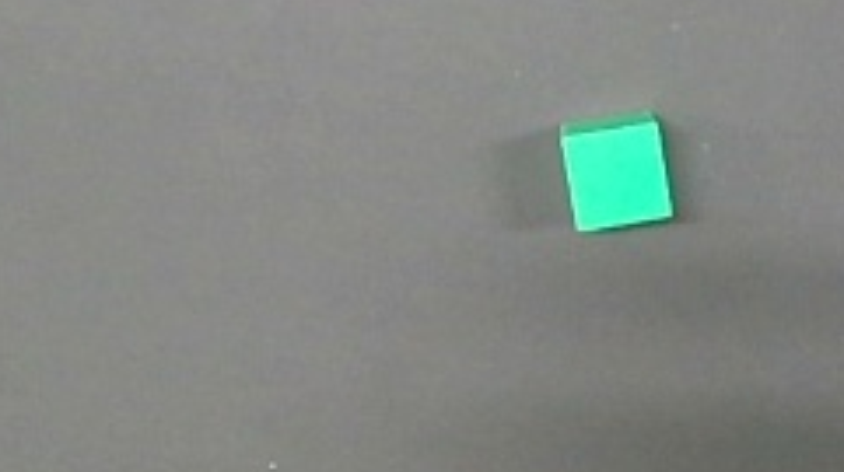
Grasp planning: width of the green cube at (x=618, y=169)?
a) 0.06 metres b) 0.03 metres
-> b
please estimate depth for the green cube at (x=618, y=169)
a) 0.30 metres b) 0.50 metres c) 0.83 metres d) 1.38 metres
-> b
